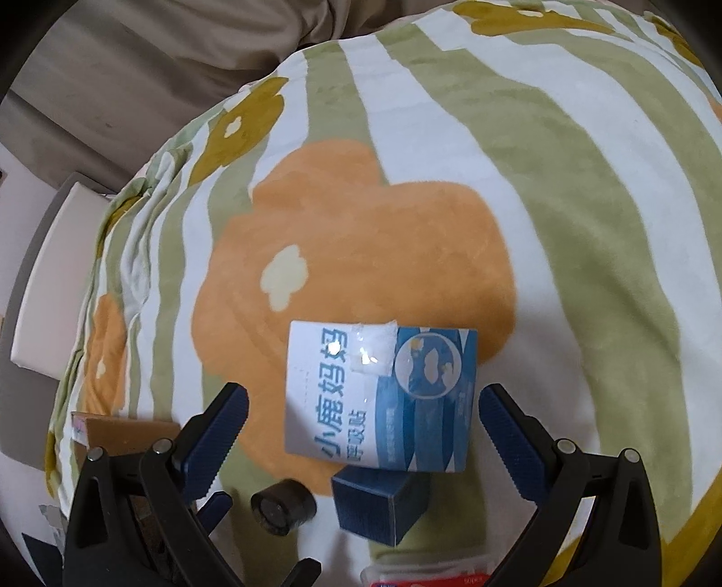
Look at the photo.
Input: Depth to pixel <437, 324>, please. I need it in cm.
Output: The camera is 13.8 centimetres from pixel <437, 324>.
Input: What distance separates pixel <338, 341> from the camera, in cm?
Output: About 12.1 centimetres.
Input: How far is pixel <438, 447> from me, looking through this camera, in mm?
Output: Looks like 106 millimetres.
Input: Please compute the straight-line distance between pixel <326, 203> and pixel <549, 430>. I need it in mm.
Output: About 206 millimetres apart.
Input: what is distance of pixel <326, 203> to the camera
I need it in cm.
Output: That's 19.7 centimetres.
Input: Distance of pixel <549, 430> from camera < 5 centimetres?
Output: no
